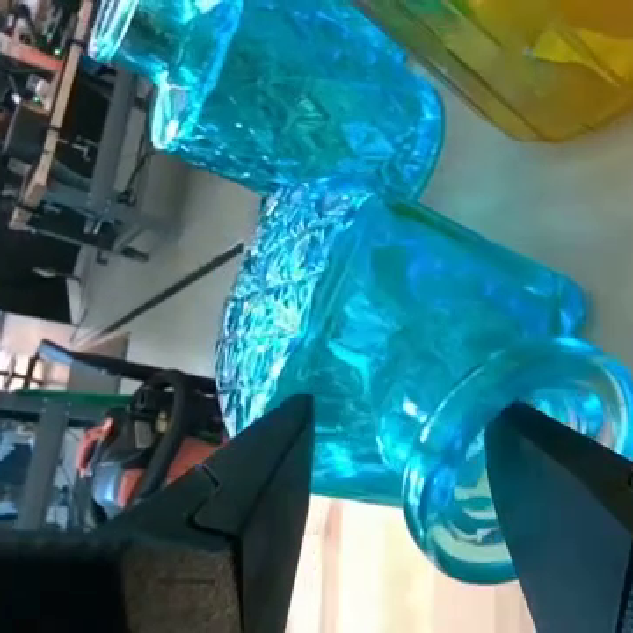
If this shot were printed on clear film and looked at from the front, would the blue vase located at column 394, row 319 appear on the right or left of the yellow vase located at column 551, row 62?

left

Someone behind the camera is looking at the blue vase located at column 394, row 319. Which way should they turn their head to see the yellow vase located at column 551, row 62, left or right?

right

